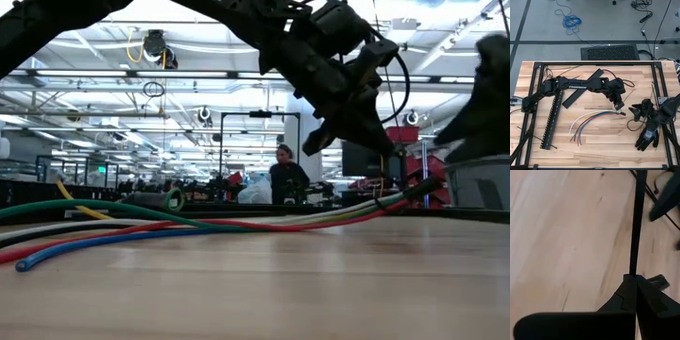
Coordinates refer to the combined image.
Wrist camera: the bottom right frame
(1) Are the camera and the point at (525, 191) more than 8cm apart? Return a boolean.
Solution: True
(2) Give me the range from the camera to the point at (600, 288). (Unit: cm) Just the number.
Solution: 19.7
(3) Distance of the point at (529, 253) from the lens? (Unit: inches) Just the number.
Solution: 7.1
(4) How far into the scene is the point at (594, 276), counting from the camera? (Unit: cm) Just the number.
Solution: 19.8
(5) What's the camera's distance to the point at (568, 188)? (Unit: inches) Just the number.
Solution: 8.3
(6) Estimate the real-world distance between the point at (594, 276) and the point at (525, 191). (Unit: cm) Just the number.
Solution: 12.8
